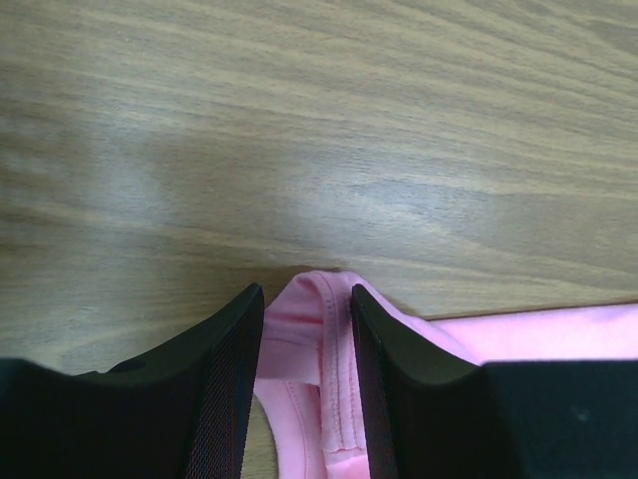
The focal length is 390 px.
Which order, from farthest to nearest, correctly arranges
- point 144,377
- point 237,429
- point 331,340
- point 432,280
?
point 432,280 > point 331,340 > point 237,429 > point 144,377

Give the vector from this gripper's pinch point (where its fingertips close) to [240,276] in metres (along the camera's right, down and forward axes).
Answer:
(-0.026, -0.004, 0.005)

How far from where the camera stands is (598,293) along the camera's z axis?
214 millimetres

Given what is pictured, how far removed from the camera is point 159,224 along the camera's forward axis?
0.143m

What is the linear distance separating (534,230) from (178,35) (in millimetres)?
179

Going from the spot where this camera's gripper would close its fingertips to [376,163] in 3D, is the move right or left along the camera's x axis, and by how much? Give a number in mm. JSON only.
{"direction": "right", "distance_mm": 29}

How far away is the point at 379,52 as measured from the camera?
0.512 feet

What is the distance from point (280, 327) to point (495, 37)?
15.6cm

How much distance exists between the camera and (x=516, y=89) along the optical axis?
0.178 meters

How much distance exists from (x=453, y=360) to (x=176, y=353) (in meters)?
0.057

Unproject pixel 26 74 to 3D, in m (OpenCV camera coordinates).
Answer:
(-0.095, -0.055, 0.124)

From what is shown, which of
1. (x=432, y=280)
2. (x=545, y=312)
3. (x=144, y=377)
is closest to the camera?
(x=144, y=377)

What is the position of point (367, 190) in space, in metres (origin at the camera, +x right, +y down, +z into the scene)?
(0.019, -0.023, 0.164)

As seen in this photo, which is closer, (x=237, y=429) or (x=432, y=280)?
(x=237, y=429)

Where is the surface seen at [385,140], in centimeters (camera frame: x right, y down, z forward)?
(2.6, -4.4, 16.3)

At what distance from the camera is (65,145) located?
0.428 ft

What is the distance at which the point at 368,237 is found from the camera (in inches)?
6.61

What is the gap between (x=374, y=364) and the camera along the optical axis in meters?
0.086

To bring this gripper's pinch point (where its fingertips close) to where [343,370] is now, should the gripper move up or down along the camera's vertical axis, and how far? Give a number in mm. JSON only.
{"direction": "down", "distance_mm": 33}

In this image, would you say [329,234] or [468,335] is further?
[468,335]

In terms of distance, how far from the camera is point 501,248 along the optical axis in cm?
19.0

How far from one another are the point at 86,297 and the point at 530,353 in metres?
0.206

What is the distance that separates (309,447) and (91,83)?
16.3 centimetres

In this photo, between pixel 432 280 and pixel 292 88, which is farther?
pixel 432 280

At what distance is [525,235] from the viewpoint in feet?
0.632

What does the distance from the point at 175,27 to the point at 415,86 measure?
95mm

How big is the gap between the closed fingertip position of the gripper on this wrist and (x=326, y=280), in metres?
0.008
